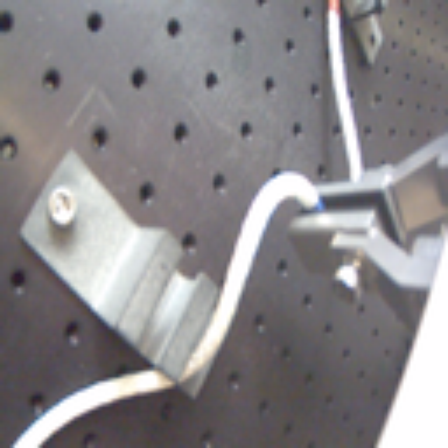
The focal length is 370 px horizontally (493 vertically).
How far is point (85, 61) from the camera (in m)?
0.12
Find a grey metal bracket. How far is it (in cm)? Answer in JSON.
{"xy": [127, 274], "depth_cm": 11.8}
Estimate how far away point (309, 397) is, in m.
0.20
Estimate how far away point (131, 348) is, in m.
0.14
